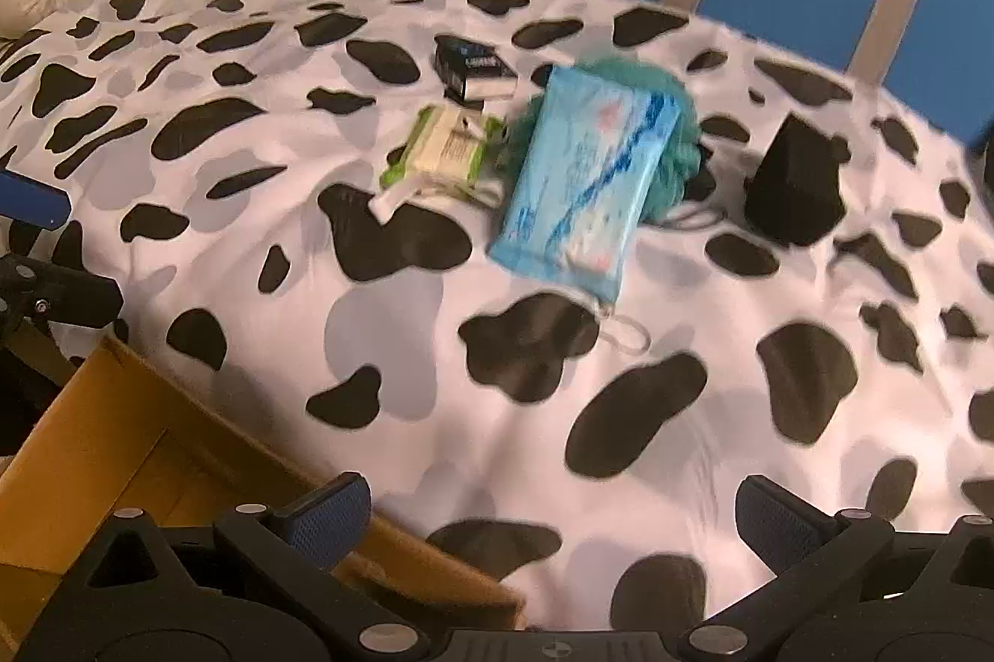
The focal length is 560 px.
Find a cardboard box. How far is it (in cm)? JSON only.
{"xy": [120, 436], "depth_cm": 25.6}
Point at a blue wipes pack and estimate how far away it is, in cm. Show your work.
Location: (598, 139)
Opposite edges: (526, 160), (644, 202)
Apparent span = sqrt((644 - 526)^2 + (202 - 160)^2) = 125 px
Physical span: about 7.1 cm
Distance = focal length * physical span / apparent span = 560 * 7.1 / 125 = 31.8 cm
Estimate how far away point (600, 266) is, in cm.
30.5
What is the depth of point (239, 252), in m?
0.296
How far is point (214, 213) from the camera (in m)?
0.306
